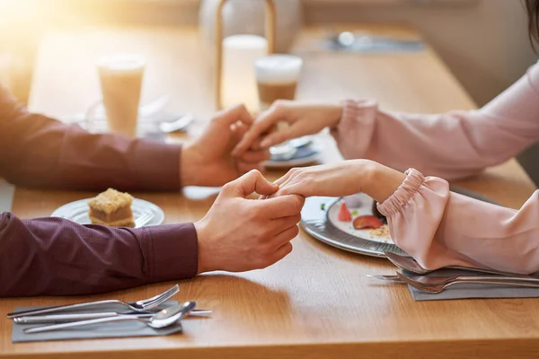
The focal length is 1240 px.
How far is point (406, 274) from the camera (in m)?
1.483
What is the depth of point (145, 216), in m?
1.651
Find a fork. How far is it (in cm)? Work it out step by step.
Pixel: (86, 304)
Edge pixels: (7, 315), (178, 290)
Size in the image = √((178 − 7)² + (315 − 290)²) = 173 px
Actual size ≈ 19.5 cm
Distance = focal length × actual size / size in the image = 1240 × 19.5 / 173 = 139.8 cm
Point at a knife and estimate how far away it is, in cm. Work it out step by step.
Pixel: (91, 316)
Edge pixels: (13, 319), (211, 312)
Size in the image = √((211 − 13)² + (319 − 312)²) = 198 px
Actual size ≈ 21.8 cm
Distance = focal length × actual size / size in the image = 1240 × 21.8 / 198 = 136.5 cm
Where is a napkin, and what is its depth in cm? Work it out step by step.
Pixel: (94, 329)
Edge pixels: (12, 333), (181, 324)
Size in the image = √((181 − 12)² + (333 − 324)²) = 169 px
Actual size ≈ 18.4 cm
Distance = focal length × actual size / size in the image = 1240 × 18.4 / 169 = 135.0 cm
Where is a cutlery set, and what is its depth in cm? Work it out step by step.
Pixel: (106, 317)
Edge pixels: (7, 317), (210, 311)
Size in the image = √((210 − 7)² + (317 − 311)²) = 203 px
Actual size ≈ 22.5 cm
Distance = focal length × actual size / size in the image = 1240 × 22.5 / 203 = 137.4 cm
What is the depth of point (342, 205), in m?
1.657
